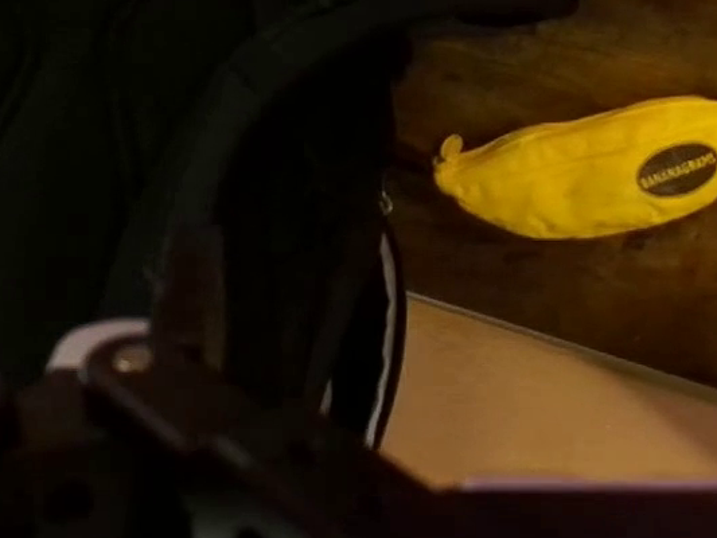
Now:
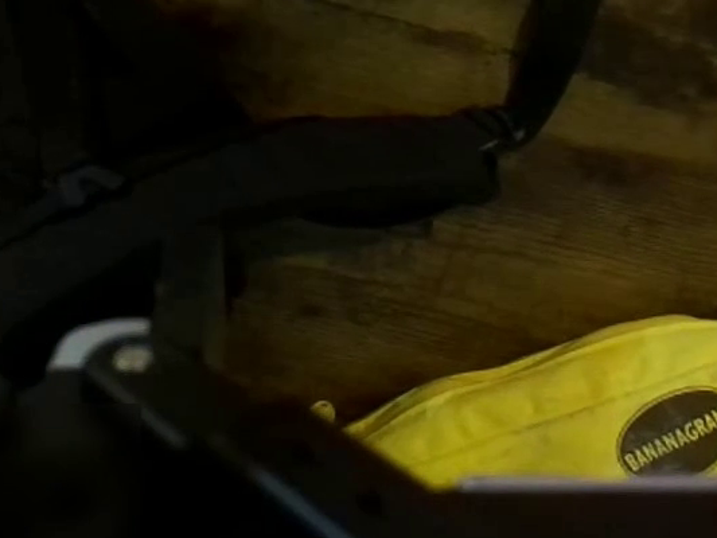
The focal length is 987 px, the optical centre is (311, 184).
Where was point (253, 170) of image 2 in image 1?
out of view
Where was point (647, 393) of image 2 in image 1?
[662, 142]
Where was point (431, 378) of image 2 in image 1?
[525, 125]
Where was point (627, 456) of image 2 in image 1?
[642, 179]
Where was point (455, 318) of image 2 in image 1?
[547, 88]
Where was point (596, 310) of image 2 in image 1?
[642, 89]
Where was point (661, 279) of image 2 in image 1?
[688, 71]
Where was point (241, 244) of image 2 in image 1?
[412, 32]
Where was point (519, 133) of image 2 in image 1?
out of view
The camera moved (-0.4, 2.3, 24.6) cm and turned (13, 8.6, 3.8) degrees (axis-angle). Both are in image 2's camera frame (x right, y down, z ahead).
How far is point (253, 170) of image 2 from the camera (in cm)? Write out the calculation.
Same point in image 1: out of view, so can't triangulate
Depth by eye ~ 33.1 cm
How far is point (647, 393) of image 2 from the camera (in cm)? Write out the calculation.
Same point in image 1: (662, 142)
Lens distortion: small
With the camera's turn undone = (662, 142) rotated by (-13, -8.6, -3.8) degrees = (509, 347)
Shift in x = 509 - 647 = -138 px
Pixels from centre = 509 - 311 = 198 px
Depth = (focal length * move right - pixels from centre * move ahead) / shift = (987 * (-0.4) - 198 * 24.6) / (-138) = (-394.8 - 4870.8) / (-138) = -5265.6 / (-138) = 38.2 cm
